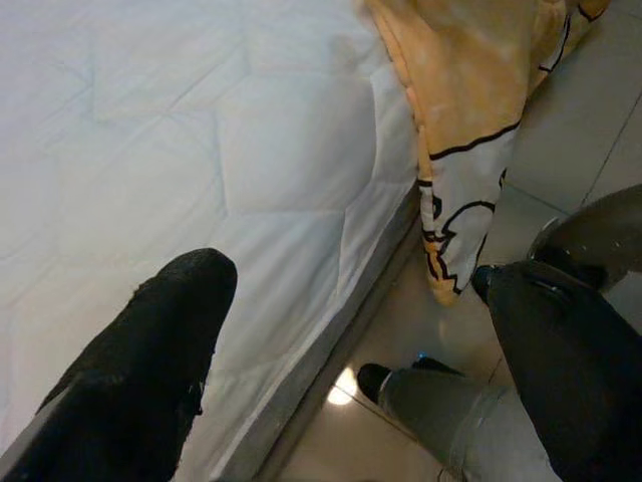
Distance of pixel (x=272, y=257) from the lens? (Unit: millimetres) -> 290 mm
Estimate the camera's range to pixel (x=623, y=175). (Unit: millimetres) -> 852 mm
Tell me if pixel (x=143, y=221) is nearer to the camera than 100 mm. Write 1 for yes and 0 for no. -> 0
Report the depth value at pixel (x=362, y=363). (Unit: millimetres) -> 813 mm
Which has the larger distance to the camera, pixel (x=270, y=165) or pixel (x=437, y=269)? -> pixel (x=437, y=269)
What's the depth to pixel (x=36, y=372)? (Unit: millimetres) -> 261 mm
